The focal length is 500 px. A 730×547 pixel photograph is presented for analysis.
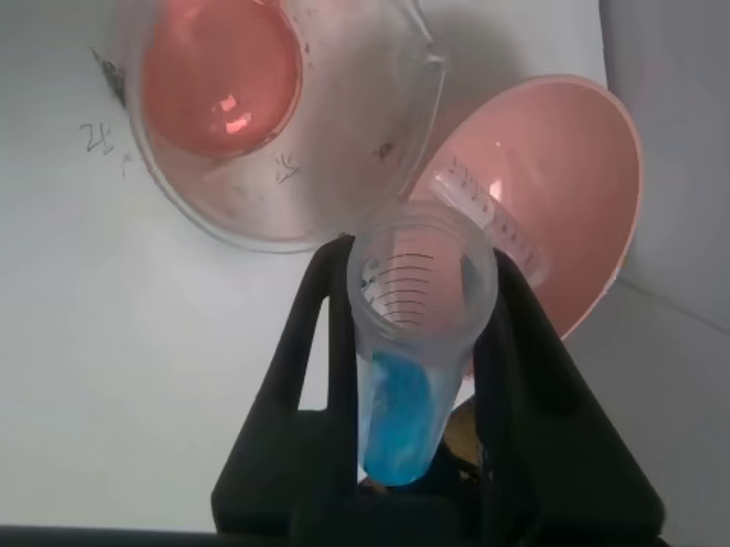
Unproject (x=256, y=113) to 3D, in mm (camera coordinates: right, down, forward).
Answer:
(-48, -71, 219)

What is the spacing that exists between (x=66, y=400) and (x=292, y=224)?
139 millimetres

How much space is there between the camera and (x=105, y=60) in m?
0.19

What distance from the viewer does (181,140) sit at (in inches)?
8.28

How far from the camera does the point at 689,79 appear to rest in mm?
264

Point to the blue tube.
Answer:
(409, 365)

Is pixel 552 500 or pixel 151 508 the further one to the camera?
pixel 151 508

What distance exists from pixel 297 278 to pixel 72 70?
0.14 m

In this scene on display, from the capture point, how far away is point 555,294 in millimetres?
282

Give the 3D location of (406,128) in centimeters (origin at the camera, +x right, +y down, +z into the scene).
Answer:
(2.2, -7.6, 25.8)

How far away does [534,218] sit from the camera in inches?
11.16

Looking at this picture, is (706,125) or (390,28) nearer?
(390,28)

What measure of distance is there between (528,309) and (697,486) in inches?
17.99

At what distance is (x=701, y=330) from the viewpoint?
1.216ft

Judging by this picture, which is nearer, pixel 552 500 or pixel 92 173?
pixel 552 500

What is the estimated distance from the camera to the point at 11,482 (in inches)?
9.53

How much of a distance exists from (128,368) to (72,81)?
5.26 inches

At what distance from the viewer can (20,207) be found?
0.20m
